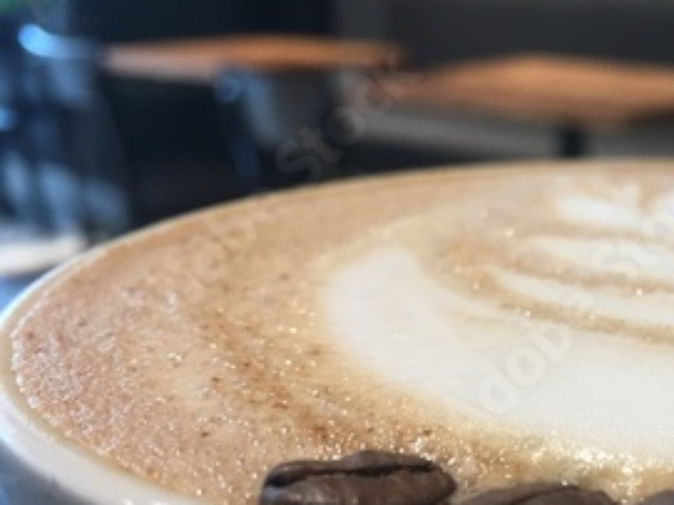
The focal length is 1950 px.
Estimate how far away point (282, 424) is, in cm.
12.7
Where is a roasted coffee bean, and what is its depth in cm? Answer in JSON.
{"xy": [354, 488], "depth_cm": 12.1}
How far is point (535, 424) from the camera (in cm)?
12.6
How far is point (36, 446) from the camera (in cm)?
12.3
